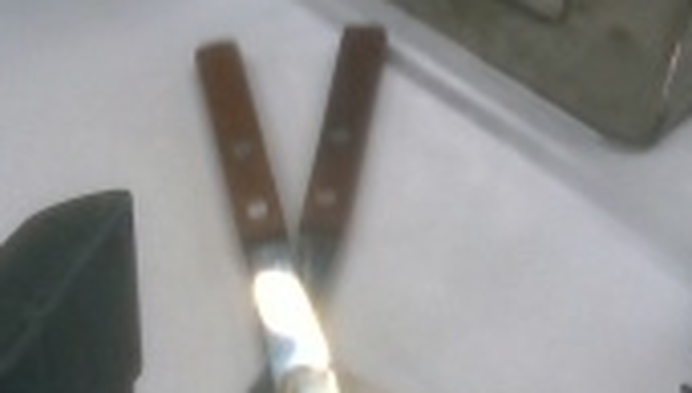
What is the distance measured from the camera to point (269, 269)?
0.801ft

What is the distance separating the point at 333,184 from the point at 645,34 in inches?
3.87

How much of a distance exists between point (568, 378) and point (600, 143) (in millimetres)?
90

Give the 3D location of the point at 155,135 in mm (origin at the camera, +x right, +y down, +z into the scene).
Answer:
(-63, -20, 293)

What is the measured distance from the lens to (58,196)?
27.5 centimetres

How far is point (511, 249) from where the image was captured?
0.25m

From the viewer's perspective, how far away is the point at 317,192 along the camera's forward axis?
25.9 centimetres

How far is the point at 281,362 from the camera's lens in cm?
22.5

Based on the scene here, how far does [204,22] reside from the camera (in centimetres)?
33.9

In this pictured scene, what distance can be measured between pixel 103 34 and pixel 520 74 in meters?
0.16

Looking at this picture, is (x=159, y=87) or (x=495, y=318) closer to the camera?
(x=495, y=318)

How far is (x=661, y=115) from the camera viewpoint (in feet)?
0.88

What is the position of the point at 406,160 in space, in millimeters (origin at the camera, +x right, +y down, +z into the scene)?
(19, -12, 280)

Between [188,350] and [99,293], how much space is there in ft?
0.50

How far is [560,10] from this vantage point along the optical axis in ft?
0.88

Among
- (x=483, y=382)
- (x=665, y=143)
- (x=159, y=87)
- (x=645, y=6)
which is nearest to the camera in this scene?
(x=483, y=382)

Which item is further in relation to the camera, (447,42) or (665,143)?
(447,42)

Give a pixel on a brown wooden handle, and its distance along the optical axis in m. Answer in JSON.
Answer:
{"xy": [329, 192], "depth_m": 0.259}
